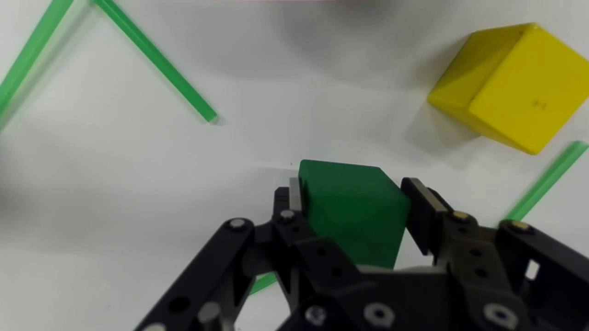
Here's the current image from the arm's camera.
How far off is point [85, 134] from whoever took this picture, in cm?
Looks like 21.7 cm.
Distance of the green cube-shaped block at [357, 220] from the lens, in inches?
Looks like 6.0 in.
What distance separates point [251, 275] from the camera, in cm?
I'd say 11.9 cm.
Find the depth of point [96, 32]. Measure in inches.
It's roughly 7.8 in from the lens.
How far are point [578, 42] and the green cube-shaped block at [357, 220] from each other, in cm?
That's roughly 18.8 cm.
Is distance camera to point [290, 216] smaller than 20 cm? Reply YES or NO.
YES
